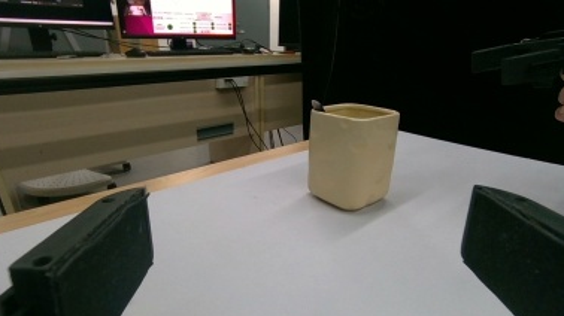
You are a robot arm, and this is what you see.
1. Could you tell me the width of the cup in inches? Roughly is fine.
To grasp the cup, the gripper must open about 4 inches.
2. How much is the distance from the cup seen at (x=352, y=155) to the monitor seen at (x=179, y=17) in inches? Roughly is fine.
From the cup to the monitor it is 66 inches.
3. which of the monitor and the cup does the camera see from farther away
Between the monitor and the cup, the one lying at greater depth is the monitor.
